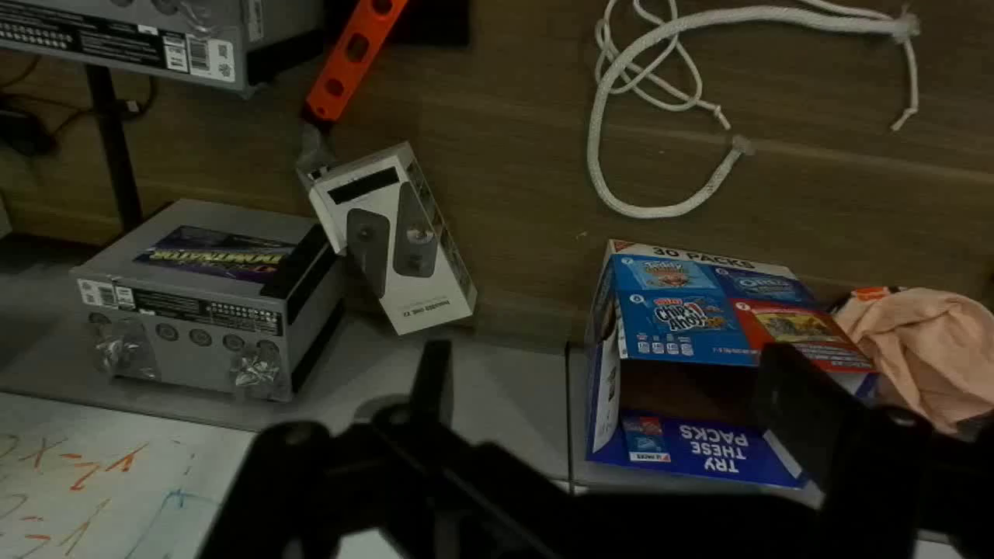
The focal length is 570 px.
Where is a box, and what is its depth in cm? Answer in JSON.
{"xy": [692, 307], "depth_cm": 60.8}
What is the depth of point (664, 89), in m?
0.644
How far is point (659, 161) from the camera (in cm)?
68.8
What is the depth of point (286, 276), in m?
0.625
